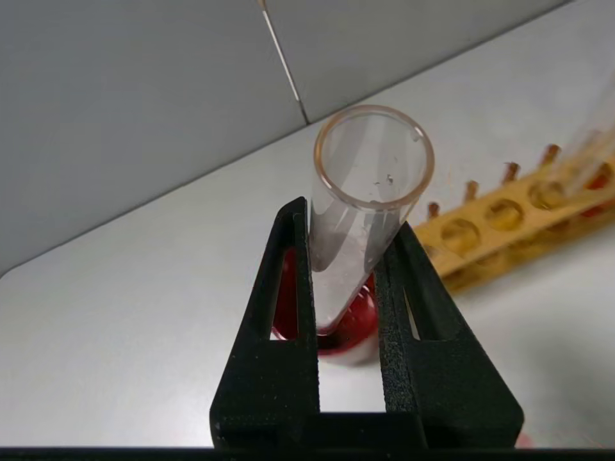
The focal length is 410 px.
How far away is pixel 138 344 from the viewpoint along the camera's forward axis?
14.96 inches

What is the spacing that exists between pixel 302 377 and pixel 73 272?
0.433 m

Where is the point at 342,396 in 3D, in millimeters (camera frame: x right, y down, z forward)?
(27, 128, 321)

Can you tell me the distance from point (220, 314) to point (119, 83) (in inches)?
8.29

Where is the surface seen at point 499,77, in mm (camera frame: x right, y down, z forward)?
(186, -148, 400)

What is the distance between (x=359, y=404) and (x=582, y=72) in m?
0.359

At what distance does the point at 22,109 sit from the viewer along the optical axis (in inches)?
12.29

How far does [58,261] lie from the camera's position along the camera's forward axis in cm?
44.2

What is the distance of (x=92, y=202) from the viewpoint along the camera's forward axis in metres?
0.416

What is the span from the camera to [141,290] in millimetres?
402

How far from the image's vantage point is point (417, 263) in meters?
0.100

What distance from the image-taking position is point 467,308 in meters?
0.324

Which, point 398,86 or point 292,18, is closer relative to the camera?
point 292,18

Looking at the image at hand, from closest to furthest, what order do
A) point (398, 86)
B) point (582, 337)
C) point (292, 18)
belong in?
1. point (582, 337)
2. point (292, 18)
3. point (398, 86)

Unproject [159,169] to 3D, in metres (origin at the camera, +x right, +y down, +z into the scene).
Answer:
(-0.149, -0.061, 0.411)

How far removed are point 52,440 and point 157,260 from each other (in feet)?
0.596

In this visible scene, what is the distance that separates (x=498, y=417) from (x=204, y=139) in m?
0.377

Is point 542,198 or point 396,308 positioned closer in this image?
point 396,308

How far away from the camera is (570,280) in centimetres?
31.5

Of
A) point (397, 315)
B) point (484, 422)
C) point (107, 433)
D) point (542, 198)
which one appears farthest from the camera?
point (107, 433)

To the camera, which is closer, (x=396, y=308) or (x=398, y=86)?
(x=396, y=308)

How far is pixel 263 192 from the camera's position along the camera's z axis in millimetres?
412
